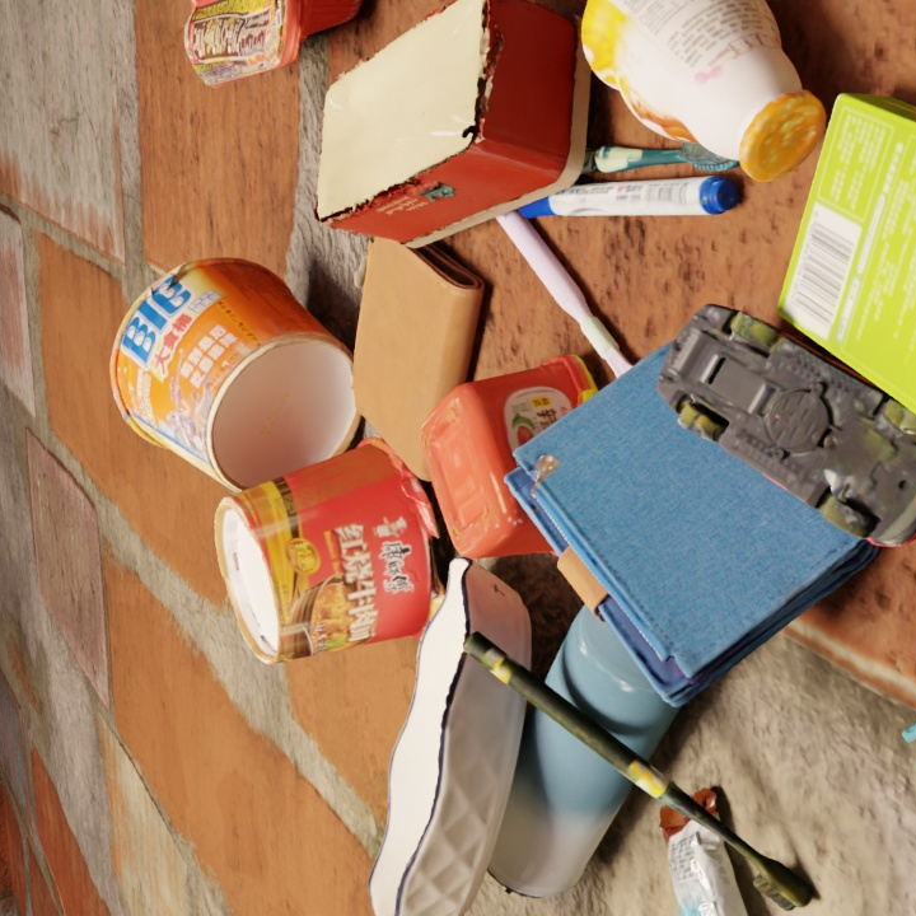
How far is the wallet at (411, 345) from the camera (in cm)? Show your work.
Edges: (440, 248), (405, 463)
Actual size across the line of sight ≈ 13.3 cm
Size in pixels = √((440 - 405)² + (463 - 248)²) = 218 px
Focal length ≈ 1170 px
Distance from the camera = focal length · actual size / size in pixels = 1170 · 13.3 / 218 = 71.4 cm
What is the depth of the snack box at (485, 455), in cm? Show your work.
Edges: (513, 372), (511, 555)
Actual size across the line of sight ≈ 9.1 cm
Size in pixels = √((513 - 511)² + (555 - 372)²) = 183 px
Distance from the camera = focal length · actual size / size in pixels = 1170 · 9.1 / 183 = 58.2 cm
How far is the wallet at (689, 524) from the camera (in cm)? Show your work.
Edges: (595, 394), (777, 633)
Actual size across the line of sight ≈ 12.4 cm
Size in pixels = √((777 - 595)² + (633 - 394)²) = 300 px
Distance from the camera = focal length · actual size / size in pixels = 1170 · 12.4 / 300 = 48.4 cm
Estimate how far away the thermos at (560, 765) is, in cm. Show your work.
Edges: (623, 643), (502, 886)
Actual size across the line of sight ≈ 13.2 cm
Size in pixels = √((623 - 502)² + (886 - 643)²) = 271 px
Distance from the camera = focal length · actual size / size in pixels = 1170 · 13.2 / 271 = 57.0 cm
